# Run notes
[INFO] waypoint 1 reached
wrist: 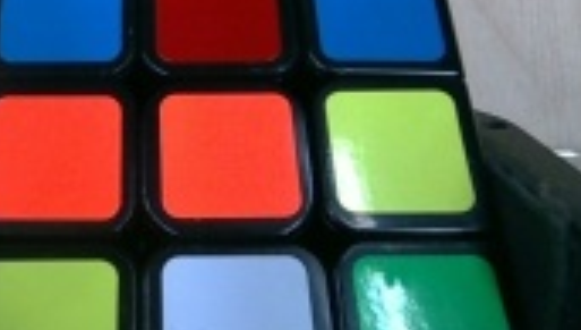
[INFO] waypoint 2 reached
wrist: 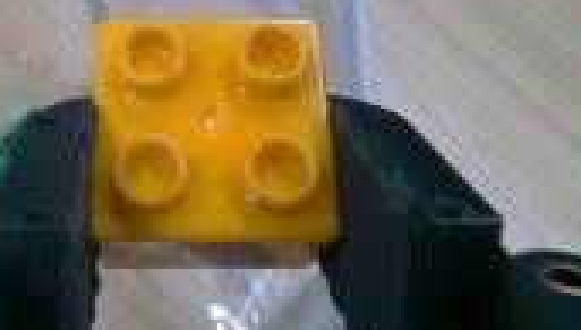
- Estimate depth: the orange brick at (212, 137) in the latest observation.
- Approximately 97 millimetres.
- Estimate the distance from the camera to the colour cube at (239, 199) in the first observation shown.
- Approximately 82 millimetres.
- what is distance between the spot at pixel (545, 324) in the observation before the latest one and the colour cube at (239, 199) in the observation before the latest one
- Approximately 32 millimetres.
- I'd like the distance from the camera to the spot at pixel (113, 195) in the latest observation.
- Approximately 92 millimetres.
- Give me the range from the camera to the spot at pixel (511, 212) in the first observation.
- Approximately 84 millimetres.
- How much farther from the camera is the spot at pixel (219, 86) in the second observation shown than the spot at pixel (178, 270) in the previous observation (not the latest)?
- 24 millimetres.
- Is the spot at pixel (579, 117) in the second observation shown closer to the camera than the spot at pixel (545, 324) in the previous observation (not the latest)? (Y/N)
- N.
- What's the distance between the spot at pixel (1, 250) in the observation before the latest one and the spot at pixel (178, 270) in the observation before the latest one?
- Approximately 19 millimetres.
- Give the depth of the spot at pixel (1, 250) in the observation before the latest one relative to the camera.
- Approximately 76 millimetres.
